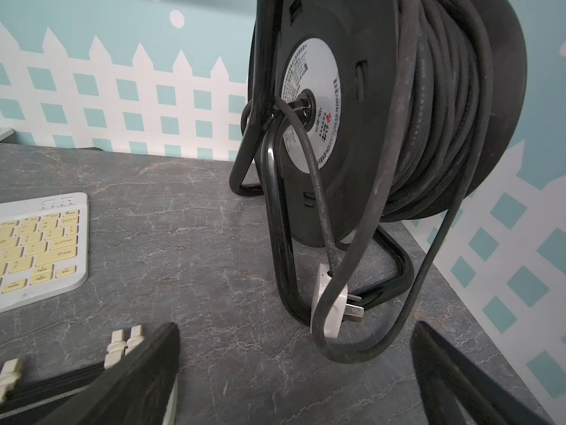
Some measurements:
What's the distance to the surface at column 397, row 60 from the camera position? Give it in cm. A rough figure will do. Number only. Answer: 10
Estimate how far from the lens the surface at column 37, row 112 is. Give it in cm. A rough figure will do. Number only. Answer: 42
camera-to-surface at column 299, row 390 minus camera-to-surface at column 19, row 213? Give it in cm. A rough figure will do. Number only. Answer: -10
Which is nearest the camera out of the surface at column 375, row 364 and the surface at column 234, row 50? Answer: surface at column 375, row 364
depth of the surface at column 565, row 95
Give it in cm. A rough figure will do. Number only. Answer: 21
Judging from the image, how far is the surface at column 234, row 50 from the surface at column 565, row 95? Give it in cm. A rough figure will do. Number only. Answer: 43
